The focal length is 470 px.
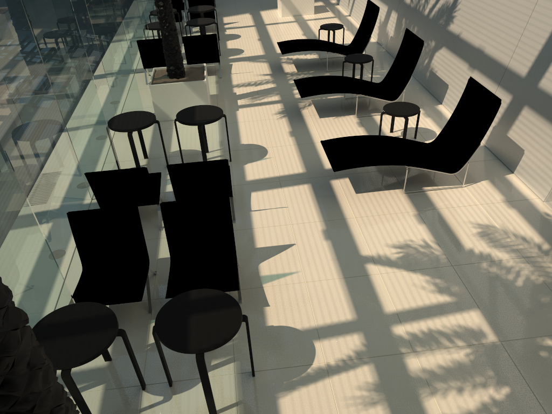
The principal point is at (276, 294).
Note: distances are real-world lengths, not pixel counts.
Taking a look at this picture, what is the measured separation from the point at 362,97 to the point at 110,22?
182 inches

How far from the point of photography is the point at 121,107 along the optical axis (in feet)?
28.1

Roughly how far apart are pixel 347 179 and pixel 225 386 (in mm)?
3852

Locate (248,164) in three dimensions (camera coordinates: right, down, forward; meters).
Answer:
(-0.42, -2.00, 7.21)

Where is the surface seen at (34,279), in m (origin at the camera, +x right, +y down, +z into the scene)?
(-2.03, -0.13, 3.96)

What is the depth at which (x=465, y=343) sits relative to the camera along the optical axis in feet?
14.3

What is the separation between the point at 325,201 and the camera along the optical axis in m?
6.30

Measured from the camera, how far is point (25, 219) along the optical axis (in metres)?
3.58

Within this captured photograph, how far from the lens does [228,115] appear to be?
870 cm

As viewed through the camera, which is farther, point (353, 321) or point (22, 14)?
point (22, 14)

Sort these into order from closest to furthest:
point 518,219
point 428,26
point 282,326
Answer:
1. point 282,326
2. point 518,219
3. point 428,26

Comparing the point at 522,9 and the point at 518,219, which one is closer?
the point at 518,219

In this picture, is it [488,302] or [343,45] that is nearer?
[488,302]

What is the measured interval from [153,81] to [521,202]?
643 centimetres

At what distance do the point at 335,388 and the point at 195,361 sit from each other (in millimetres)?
1304

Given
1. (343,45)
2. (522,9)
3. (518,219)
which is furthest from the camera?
(343,45)

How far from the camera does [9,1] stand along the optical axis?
4727 mm

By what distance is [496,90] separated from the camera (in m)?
7.09

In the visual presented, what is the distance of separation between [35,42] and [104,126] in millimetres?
1114

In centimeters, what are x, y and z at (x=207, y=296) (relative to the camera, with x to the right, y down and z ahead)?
(-56, 2, 384)

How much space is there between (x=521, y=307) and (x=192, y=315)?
3238mm

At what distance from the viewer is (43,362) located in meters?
1.34

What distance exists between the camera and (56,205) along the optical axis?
5.34m
